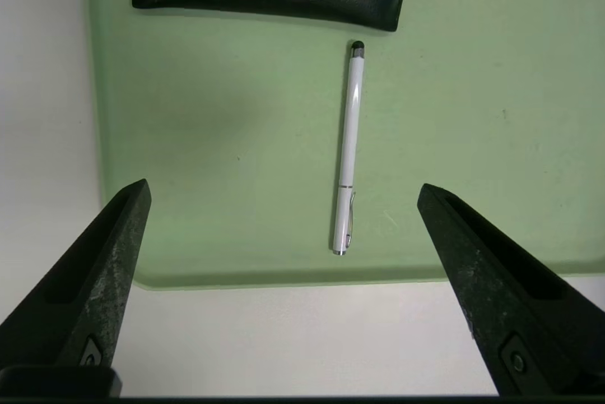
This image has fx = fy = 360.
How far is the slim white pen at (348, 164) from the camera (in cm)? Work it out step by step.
Physical size ≈ 14.0 cm
Edges: (341, 254), (358, 41)
Apparent size = √((358 - 341)² + (254 - 41)²) = 214 px
Distance from the camera = focal length × physical size / apparent size = 360 × 14.0 / 214 = 23.6 cm
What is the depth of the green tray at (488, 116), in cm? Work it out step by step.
Physical size ≈ 17.3 cm
Edges: (351, 25), (351, 282)
Apparent size = 282 - 25 = 257 px
Distance from the camera = focal length × physical size / apparent size = 360 × 17.3 / 257 = 24.2 cm
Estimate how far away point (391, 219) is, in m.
0.253
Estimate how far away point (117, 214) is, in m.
0.101
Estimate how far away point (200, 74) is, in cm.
23.1
